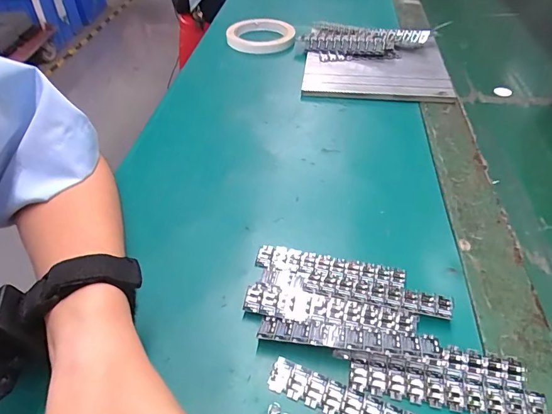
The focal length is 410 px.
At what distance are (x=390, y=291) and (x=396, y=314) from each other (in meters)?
0.020

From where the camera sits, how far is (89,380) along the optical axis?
174 mm

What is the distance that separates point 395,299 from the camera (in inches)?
10.74

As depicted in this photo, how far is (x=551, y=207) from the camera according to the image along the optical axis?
35.4cm

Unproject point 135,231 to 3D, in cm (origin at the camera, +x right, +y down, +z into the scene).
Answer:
(-11.1, 1.9, 31.9)

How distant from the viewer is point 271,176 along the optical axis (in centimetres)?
38.2

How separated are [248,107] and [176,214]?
192 millimetres

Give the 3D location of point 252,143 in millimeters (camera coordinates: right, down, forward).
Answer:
(-24, -66, 421)

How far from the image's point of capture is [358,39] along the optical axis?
1.774 feet

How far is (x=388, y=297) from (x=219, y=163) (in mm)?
205

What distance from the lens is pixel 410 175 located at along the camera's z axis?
0.377 meters

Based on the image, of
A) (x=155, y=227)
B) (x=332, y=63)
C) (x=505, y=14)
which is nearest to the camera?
(x=155, y=227)

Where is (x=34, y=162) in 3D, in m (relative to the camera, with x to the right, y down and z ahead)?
(-0.160, -0.030, 0.267)

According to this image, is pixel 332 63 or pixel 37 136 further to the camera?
pixel 332 63

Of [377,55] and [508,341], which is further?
[377,55]

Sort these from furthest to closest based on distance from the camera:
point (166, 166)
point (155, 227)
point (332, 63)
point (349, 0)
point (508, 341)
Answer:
point (349, 0) > point (332, 63) > point (166, 166) > point (155, 227) > point (508, 341)

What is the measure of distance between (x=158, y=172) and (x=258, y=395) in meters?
0.224

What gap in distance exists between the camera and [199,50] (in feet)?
1.878

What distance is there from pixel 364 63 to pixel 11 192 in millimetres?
434

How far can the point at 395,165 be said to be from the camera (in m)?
0.389

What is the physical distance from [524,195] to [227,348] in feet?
0.977

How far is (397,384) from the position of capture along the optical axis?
24.0 cm

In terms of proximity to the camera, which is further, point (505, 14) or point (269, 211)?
point (505, 14)
